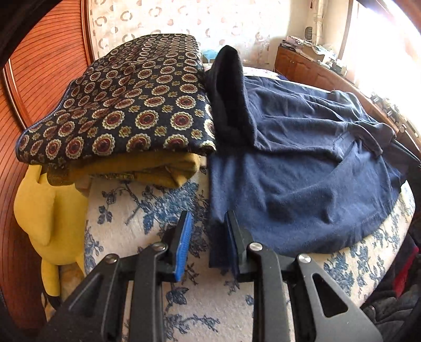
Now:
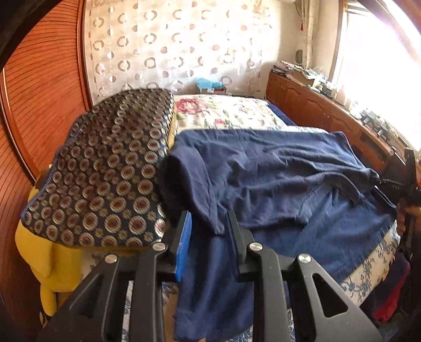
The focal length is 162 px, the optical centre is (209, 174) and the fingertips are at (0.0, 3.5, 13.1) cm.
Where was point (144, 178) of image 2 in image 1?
[186, 82]
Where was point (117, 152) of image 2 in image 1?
[149, 67]
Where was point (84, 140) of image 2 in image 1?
[105, 67]
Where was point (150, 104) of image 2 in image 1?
[178, 42]
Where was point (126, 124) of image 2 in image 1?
[155, 52]
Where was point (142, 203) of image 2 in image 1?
[186, 100]
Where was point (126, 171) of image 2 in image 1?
[164, 78]
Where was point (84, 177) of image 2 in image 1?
[105, 94]
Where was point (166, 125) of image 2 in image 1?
[199, 55]
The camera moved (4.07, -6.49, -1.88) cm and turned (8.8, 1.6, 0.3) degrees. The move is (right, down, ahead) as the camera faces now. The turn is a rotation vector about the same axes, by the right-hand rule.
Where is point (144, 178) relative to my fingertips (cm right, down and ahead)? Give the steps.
In image 1: (186, 82)
Lens distortion: too large to triangulate
Depth: about 15.3 cm
Right of the camera: about -6.5 cm
Down from the camera: about 0.4 cm
From the fingertips = (right, down, depth) - fingertips = (-6.5, 0.4, 15.3) - (0.0, 3.5, 13.1) = (-6.5, -3.1, 2.2) cm
Would closing now pinch that exact spot? no
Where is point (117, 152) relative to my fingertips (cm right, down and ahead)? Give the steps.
In image 1: (149, 67)
Lens distortion: too large to triangulate
Depth: about 16.9 cm
Right of the camera: about -10.9 cm
Down from the camera: about -2.7 cm
From the fingertips = (right, down, depth) - fingertips = (-10.9, -2.7, 16.9) - (0.0, 3.5, 13.1) = (-10.9, -6.2, 3.8) cm
Would closing now pinch that exact spot? no
